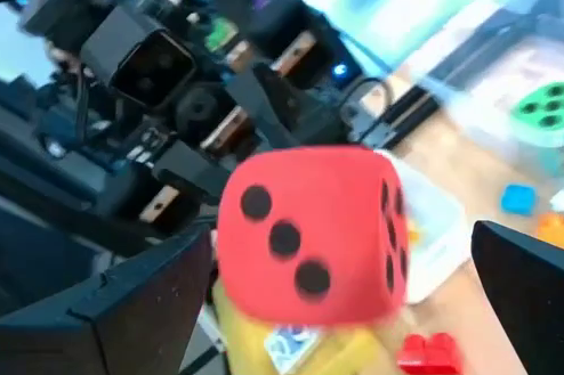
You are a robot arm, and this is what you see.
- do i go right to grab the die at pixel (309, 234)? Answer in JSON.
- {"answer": false}
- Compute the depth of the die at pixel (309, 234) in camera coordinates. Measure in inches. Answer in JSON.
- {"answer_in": 6.1}
